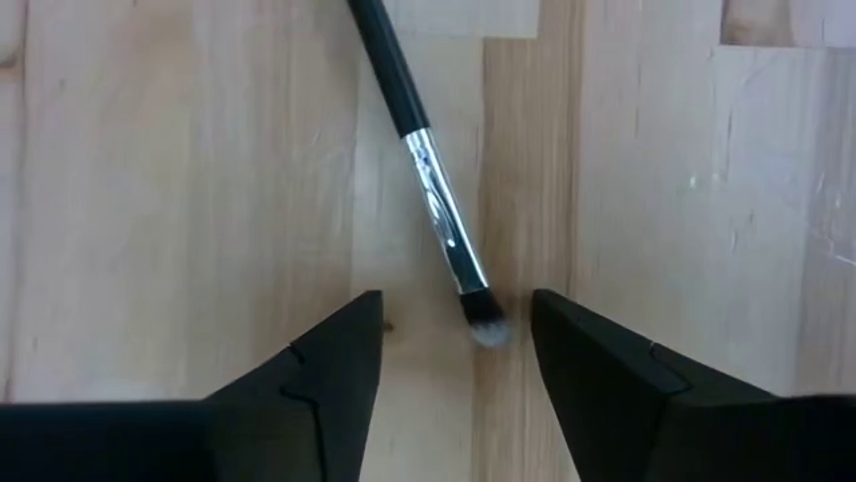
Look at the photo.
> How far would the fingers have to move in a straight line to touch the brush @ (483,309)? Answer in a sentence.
That's about 6 mm.
